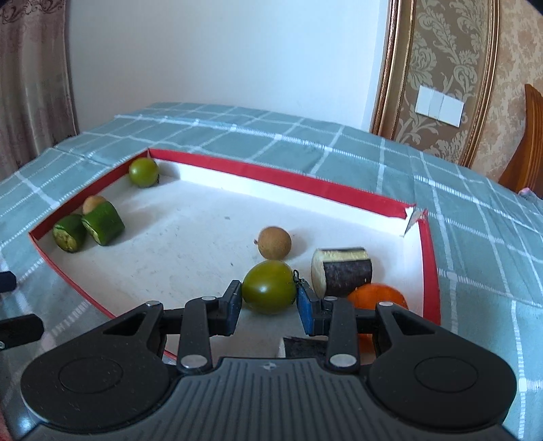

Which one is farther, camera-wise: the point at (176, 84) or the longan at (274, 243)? the point at (176, 84)
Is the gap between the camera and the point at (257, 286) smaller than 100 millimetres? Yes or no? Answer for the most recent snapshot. no
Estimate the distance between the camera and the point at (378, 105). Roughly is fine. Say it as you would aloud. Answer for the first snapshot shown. six hundred twenty millimetres
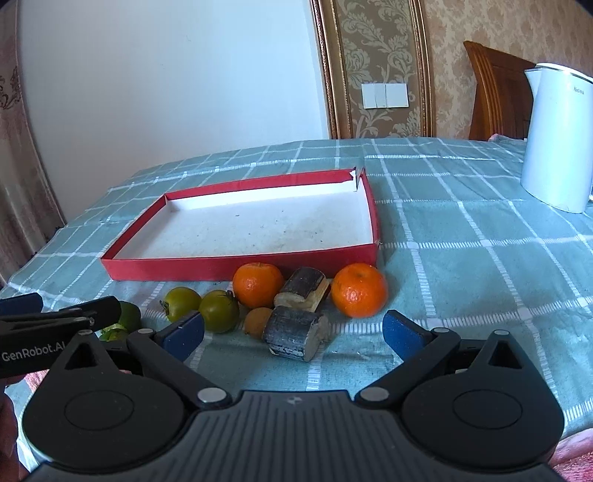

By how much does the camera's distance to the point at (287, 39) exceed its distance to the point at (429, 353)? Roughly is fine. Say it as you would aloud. six hundred sixty-eight millimetres
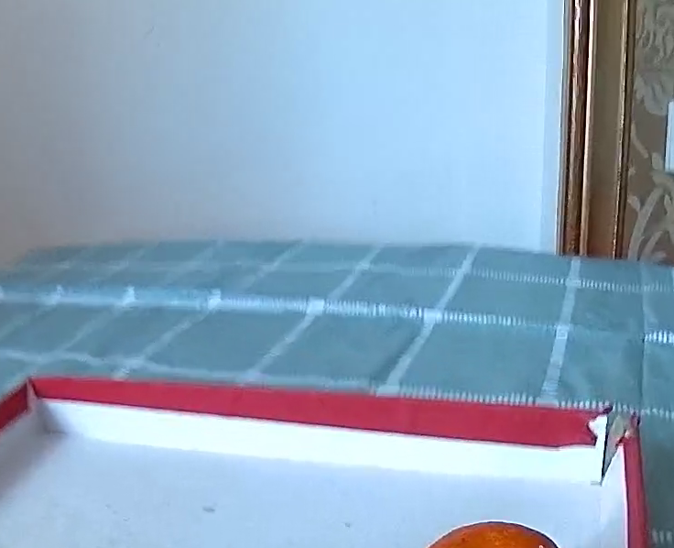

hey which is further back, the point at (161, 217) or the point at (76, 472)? the point at (161, 217)
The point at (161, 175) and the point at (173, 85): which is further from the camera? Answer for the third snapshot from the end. the point at (173, 85)
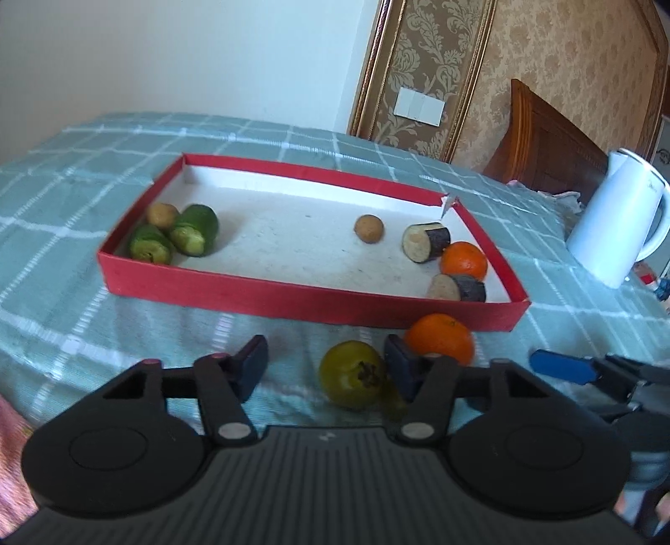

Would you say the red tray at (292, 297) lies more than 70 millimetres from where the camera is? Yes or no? yes
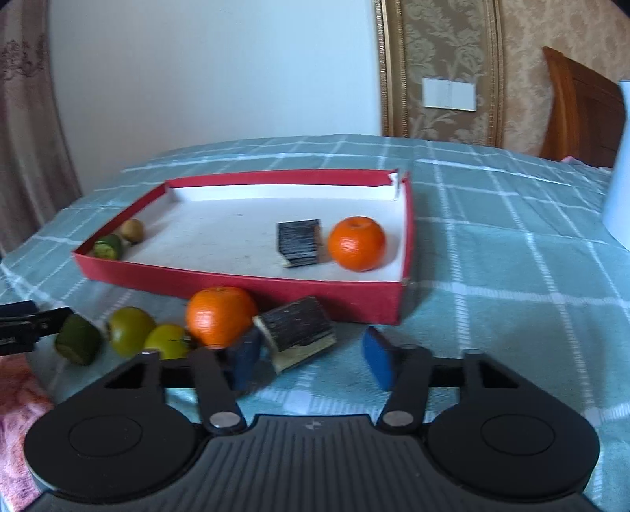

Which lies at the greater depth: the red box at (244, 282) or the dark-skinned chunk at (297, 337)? the red box
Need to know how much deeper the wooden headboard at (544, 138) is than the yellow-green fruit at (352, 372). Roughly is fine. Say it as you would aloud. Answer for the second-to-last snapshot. eight hundred forty-one millimetres
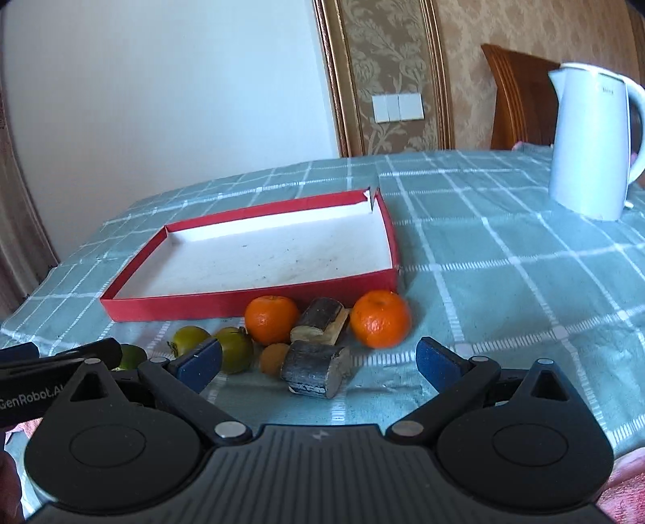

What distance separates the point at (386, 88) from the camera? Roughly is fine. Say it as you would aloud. seven hundred ninety-six millimetres
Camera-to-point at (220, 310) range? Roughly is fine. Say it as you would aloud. two hundred sixty millimetres
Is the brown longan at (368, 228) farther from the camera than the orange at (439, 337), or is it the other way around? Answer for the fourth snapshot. the brown longan
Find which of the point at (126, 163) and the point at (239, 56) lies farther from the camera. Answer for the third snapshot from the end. the point at (239, 56)
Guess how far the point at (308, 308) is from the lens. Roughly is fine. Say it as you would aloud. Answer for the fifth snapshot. one hundred fifty-nine millimetres
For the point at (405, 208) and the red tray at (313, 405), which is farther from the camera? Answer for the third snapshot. the point at (405, 208)
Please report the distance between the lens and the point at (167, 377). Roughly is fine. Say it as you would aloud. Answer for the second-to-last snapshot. seventy-nine millimetres
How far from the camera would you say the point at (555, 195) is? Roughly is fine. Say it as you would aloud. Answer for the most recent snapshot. three hundred sixty-two millimetres
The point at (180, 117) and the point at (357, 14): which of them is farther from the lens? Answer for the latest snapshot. the point at (180, 117)
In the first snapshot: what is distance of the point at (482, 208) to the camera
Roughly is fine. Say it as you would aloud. two hundred ninety-nine millimetres
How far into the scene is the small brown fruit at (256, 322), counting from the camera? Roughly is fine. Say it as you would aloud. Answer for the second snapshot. one hundred ninety-five millimetres
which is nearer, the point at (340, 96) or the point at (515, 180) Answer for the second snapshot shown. the point at (515, 180)
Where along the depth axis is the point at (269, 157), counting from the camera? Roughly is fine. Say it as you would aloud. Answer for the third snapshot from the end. four hundred twenty-nine millimetres
